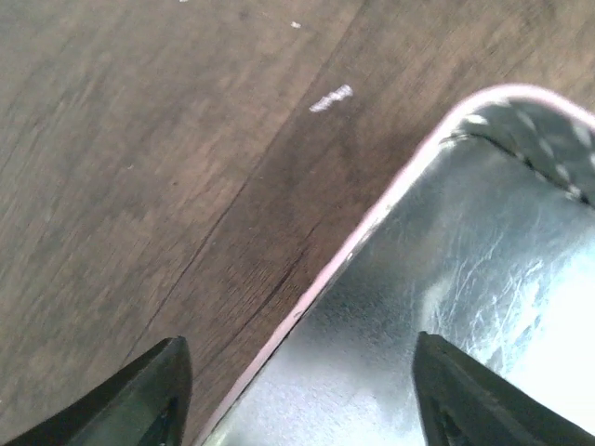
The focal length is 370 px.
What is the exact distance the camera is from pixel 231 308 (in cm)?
13.6

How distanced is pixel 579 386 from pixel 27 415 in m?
0.220

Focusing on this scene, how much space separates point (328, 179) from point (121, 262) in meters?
0.091

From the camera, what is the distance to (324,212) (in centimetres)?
12.5

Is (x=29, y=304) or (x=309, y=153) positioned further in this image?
(x=29, y=304)

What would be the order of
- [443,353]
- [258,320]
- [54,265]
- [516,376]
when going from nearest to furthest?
[443,353] < [516,376] < [258,320] < [54,265]

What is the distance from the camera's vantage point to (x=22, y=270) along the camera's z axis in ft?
0.533

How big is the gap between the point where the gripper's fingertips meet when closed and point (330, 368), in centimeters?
3.7

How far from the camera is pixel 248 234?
5.23 inches

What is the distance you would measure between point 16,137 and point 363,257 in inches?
6.30

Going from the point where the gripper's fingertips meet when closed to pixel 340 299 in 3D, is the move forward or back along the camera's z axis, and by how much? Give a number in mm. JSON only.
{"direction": "forward", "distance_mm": 30}

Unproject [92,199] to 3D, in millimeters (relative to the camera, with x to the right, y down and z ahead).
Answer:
(-87, -11, 150)

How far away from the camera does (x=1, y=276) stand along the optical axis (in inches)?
6.53

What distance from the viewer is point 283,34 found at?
0.126m

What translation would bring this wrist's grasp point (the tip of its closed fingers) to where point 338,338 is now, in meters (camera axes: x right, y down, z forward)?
(0.012, 0.004, 0.031)

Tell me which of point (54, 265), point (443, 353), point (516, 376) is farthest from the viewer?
point (54, 265)

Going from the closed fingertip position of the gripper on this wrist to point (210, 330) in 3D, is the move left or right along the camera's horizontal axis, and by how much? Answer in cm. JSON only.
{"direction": "left", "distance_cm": 3.5}

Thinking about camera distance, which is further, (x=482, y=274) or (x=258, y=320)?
(x=258, y=320)

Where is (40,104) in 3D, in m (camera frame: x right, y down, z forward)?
(-0.113, -0.053, 0.155)

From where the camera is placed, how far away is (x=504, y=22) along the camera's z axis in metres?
0.108

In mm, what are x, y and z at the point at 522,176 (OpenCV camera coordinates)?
(67, -15, 109)

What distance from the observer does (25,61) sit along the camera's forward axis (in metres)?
0.156

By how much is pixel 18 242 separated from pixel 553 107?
0.658 feet

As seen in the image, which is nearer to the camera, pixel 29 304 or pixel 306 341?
pixel 306 341

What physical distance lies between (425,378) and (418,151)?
6.7 cm

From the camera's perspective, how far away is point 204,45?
13.4cm
